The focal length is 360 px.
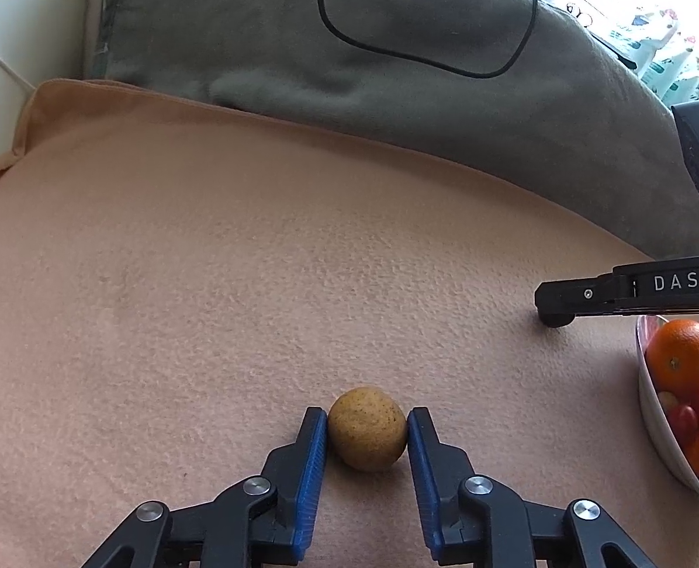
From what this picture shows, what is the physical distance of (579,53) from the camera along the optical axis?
0.212 meters

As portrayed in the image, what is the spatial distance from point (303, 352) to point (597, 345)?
0.207 metres

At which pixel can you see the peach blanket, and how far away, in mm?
(200, 288), 147 mm

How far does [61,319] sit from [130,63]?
232 mm

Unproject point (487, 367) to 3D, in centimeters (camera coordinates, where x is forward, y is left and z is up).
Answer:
(16.3, -6.7, -4.0)

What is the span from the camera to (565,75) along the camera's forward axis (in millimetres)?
224

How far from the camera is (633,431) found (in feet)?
0.522

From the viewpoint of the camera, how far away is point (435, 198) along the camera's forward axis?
0.264 meters

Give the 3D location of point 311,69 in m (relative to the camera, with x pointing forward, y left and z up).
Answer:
(0.242, 0.031, 0.167)

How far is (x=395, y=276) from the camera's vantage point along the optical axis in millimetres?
189

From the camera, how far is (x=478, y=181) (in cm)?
29.7

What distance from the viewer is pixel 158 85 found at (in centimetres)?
23.6

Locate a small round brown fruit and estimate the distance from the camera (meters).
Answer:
(367, 426), 0.107 meters

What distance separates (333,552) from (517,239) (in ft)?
0.836

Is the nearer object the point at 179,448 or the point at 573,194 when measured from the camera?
the point at 179,448

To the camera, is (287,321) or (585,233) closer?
(287,321)

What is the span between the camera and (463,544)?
0.059 meters

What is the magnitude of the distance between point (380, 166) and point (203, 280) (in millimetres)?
173

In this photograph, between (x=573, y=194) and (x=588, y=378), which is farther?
(x=573, y=194)
